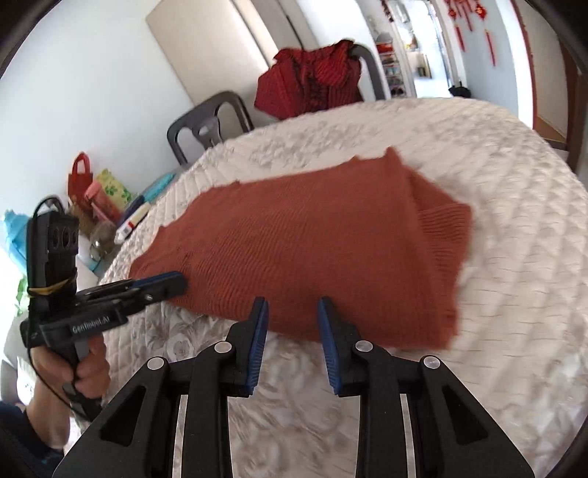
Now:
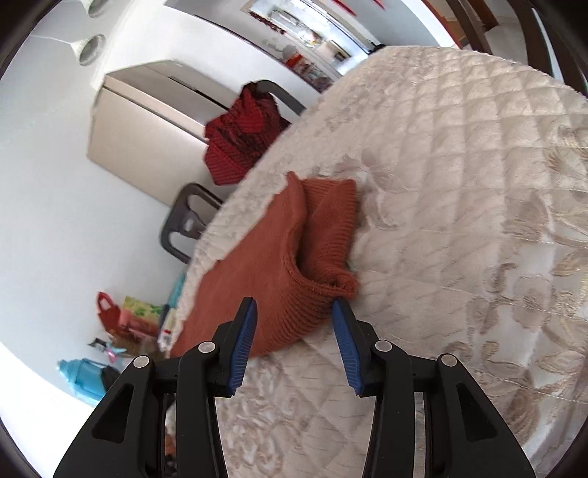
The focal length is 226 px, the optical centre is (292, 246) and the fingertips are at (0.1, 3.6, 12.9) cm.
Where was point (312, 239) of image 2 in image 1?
[415, 235]
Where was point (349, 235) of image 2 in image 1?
[459, 261]
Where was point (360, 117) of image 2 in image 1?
[471, 149]
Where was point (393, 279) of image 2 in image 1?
[487, 327]
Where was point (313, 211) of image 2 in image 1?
[423, 208]
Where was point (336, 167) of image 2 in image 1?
[442, 179]
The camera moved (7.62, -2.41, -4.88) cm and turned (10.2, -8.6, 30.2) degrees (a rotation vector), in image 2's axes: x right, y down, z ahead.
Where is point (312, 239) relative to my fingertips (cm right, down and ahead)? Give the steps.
In image 1: (415, 235)
Lens distortion: too large to triangulate
Estimated depth ≈ 16.6 cm
Right of the camera = (x - centre x) · depth / focal length = (312 - 292) · 16.6 / 226 = 1.5 cm
Down from the camera = (y - centre y) · depth / focal length = (239 - 246) · 16.6 / 226 = -0.5 cm
From the fingertips = (right, down, depth) - fingertips = (1.5, -0.5, 16.6) - (0.1, 3.6, 12.9) = (1.4, -4.1, 3.7) cm
Between the fingers? no
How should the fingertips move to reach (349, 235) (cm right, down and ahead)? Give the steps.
In image 1: (459, 261)
Lens distortion: too large to triangulate
Estimated depth ≈ 14.7 cm
Right of the camera = (x - centre x) · depth / focal length = (349 - 292) · 14.7 / 226 = 3.7 cm
Down from the camera = (y - centre y) · depth / focal length = (235 - 246) · 14.7 / 226 = -0.7 cm
From the fingertips = (right, down, depth) - fingertips = (3.7, -0.7, 14.7) - (0.1, 3.6, 12.9) = (3.6, -4.3, 1.8) cm
Between the fingers? no
